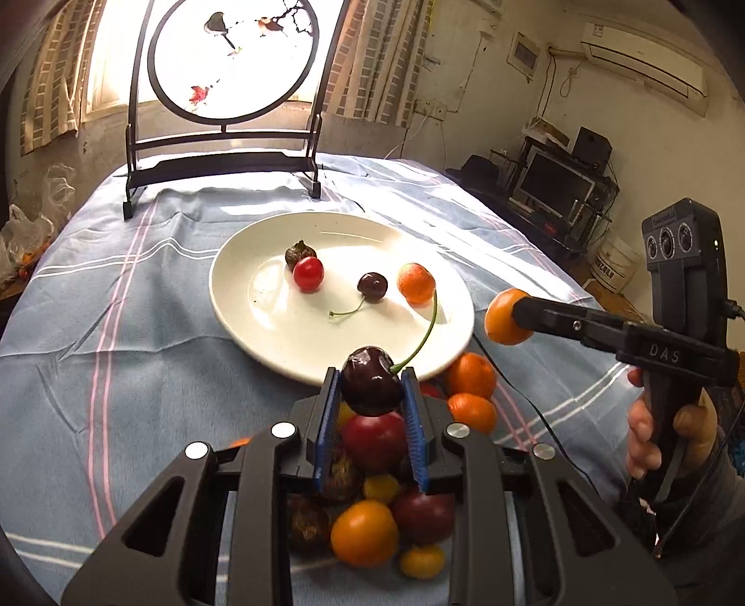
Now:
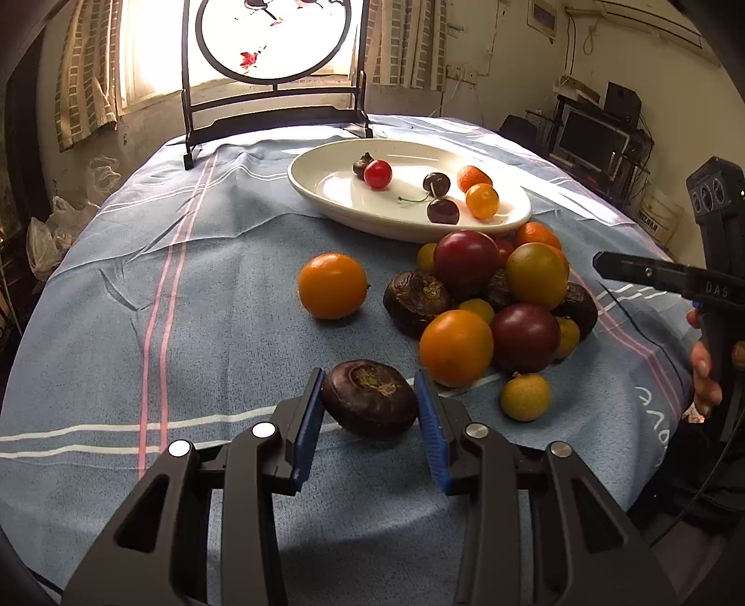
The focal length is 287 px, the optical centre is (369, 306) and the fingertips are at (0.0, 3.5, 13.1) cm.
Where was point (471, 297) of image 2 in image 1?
[381, 473]
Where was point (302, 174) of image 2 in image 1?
[227, 270]
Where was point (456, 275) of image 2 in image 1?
[366, 460]
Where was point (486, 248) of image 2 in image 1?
[398, 436]
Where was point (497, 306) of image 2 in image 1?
[410, 474]
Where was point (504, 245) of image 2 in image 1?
[432, 391]
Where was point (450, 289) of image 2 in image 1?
[360, 468]
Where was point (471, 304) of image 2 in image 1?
[380, 486]
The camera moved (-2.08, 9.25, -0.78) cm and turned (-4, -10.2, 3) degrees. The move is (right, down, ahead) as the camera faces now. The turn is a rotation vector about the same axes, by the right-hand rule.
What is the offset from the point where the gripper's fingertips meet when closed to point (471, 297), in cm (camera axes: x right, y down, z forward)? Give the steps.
Match in image 1: (381, 473)
Lens distortion: too large to triangulate
Depth by eye ~ 16.5 cm
Right of the camera ~ 6.1 cm
Down from the camera ~ -0.5 cm
Offset = (right, down, depth) - fingertips = (6.1, -0.5, 16.5) - (0.0, 3.5, 13.1) = (6.1, -4.0, 3.4) cm
Between the fingers? no
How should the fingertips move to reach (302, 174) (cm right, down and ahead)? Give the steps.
Match in image 1: (227, 270)
Lens distortion: too large to triangulate
Depth by eye ~ 27.3 cm
Right of the camera ~ -7.1 cm
Down from the camera ~ -13.9 cm
Offset = (right, down, depth) - fingertips = (-7.1, -13.9, 27.3) - (0.0, 3.5, 13.1) = (-7.1, -17.4, 14.2) cm
Between the fingers? no
